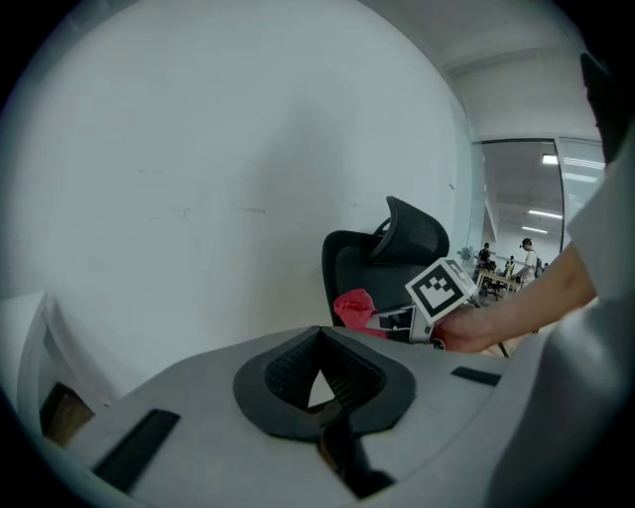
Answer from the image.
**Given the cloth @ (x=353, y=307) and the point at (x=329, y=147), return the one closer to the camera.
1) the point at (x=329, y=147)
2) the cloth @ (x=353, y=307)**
2

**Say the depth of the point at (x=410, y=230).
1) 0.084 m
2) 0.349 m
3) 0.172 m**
2

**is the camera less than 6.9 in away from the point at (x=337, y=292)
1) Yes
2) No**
2

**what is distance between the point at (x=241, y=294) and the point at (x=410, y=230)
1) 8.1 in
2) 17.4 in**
2

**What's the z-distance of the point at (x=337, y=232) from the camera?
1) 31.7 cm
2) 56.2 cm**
1

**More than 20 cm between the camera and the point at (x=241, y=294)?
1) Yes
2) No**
1

